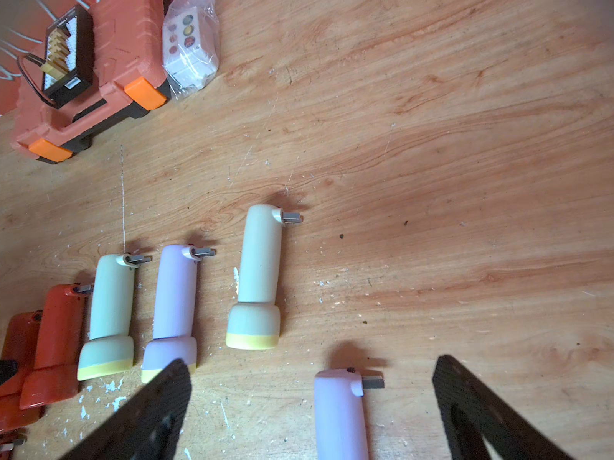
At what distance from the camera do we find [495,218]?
0.687ft

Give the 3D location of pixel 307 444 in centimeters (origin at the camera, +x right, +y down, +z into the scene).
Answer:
(0.1, 16.8, 22.1)

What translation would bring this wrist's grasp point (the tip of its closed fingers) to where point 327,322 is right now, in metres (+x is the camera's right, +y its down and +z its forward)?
(0.017, 0.030, 0.141)

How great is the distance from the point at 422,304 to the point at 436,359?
0.039 metres

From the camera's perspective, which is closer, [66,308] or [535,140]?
[535,140]

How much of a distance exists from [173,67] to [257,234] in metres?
0.262

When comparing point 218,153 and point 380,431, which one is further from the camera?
point 218,153

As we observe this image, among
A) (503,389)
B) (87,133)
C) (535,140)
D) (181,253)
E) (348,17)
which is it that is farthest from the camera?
(87,133)

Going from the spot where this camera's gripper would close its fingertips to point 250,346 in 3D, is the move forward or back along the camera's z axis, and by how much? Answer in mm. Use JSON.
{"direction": "forward", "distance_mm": 119}

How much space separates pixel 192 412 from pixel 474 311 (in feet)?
0.905

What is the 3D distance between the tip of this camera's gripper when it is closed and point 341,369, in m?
0.132

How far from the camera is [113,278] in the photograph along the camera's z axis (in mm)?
298

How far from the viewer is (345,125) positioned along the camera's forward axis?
0.904 feet

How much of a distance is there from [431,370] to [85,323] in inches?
16.04

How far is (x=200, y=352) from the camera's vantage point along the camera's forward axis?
275 mm

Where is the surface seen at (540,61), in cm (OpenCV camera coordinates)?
(20.9, -14.1, 22.3)

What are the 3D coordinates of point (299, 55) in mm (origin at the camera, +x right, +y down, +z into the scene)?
(-10, -204, 319)

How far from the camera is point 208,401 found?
0.260 metres

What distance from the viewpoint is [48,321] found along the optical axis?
313mm

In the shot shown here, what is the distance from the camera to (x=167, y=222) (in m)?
0.331

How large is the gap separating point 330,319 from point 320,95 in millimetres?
229

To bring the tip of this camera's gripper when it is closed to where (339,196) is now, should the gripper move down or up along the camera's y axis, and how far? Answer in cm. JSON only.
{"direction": "up", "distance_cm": 8.1}

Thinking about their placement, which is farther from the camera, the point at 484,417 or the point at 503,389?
the point at 503,389

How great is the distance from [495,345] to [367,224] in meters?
0.131

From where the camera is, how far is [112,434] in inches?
2.59

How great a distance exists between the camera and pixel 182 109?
0.369 meters

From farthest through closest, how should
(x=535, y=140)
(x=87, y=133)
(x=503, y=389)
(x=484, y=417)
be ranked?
(x=87, y=133)
(x=535, y=140)
(x=503, y=389)
(x=484, y=417)
